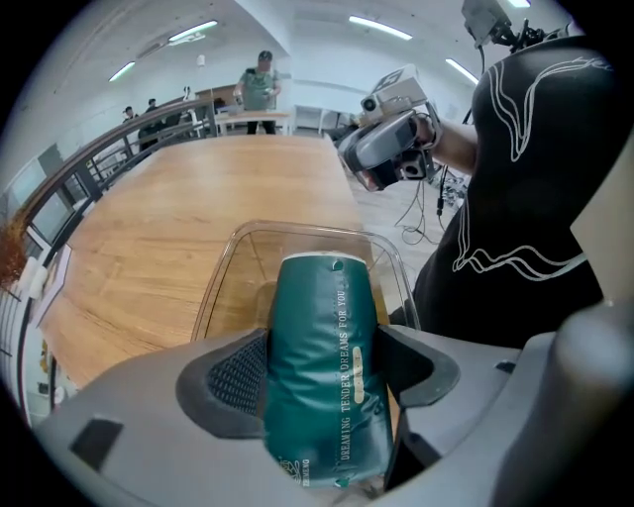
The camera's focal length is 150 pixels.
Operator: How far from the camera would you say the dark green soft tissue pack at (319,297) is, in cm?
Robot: About 8.2cm from the camera.
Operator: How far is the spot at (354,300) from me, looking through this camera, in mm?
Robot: About 84mm.
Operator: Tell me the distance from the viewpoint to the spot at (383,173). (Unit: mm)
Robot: I'd estimate 171mm.
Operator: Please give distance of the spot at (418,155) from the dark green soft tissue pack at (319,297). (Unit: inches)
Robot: About 8.2in, straight-line.
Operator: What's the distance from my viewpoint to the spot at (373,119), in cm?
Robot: It's roughly 14.5cm from the lens.
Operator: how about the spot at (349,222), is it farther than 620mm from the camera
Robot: No.
